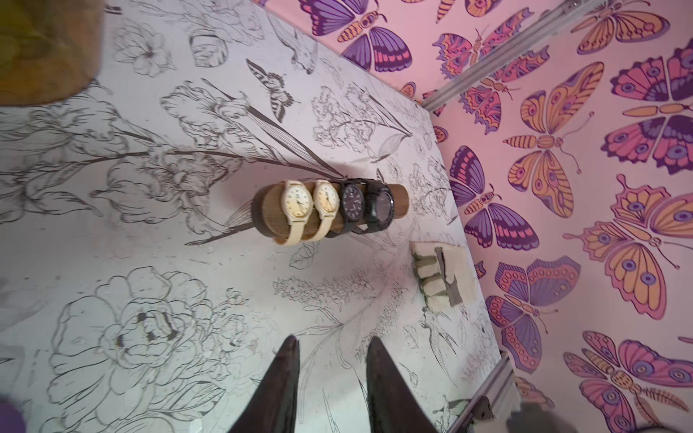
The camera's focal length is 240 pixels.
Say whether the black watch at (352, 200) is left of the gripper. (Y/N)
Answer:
N
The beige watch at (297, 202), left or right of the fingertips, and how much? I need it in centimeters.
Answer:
3.6 centimeters to the left
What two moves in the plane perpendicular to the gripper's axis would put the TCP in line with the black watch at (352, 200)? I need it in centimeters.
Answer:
2.0 centimeters to the right and 2.8 centimeters down
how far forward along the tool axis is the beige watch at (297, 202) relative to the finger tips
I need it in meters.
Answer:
0.146 meters
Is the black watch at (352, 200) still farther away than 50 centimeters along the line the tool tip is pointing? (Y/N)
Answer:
N
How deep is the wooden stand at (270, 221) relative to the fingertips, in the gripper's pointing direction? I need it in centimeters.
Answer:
12.7 centimeters
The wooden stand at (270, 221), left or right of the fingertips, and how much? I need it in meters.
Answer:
0.057 meters to the left
